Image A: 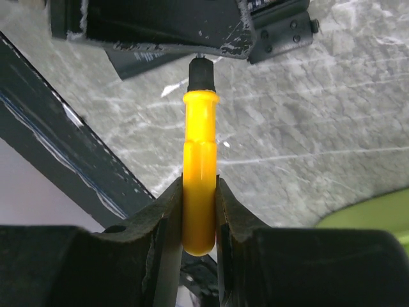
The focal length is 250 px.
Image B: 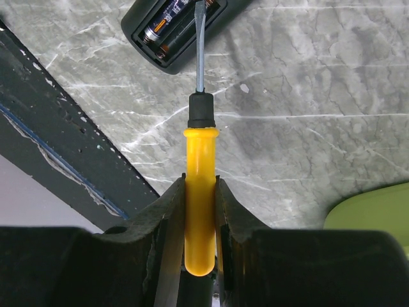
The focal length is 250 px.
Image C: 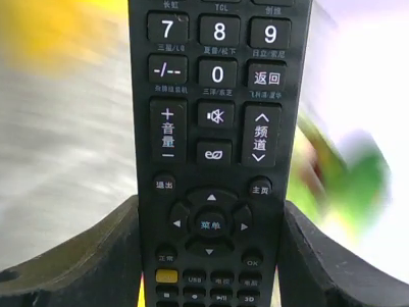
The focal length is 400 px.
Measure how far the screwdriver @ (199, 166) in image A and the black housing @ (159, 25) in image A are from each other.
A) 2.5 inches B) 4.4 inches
A
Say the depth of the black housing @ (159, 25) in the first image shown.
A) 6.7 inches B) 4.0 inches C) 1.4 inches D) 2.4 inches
B
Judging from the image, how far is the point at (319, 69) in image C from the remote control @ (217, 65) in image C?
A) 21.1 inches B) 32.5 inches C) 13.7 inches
B
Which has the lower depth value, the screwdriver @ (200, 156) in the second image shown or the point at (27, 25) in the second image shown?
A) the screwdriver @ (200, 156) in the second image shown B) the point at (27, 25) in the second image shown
A
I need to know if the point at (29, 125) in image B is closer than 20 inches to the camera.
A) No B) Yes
B
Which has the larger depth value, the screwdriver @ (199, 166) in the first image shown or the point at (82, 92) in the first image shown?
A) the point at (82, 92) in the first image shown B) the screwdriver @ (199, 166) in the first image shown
A
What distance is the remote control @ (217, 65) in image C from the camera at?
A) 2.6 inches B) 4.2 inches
B
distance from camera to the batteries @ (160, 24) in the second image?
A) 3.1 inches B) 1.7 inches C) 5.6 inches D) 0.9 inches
C
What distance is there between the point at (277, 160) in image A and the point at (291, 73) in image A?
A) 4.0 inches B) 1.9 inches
A
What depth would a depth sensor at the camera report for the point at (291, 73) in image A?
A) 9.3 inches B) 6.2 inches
A
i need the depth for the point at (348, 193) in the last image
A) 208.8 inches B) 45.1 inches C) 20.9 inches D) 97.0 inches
C
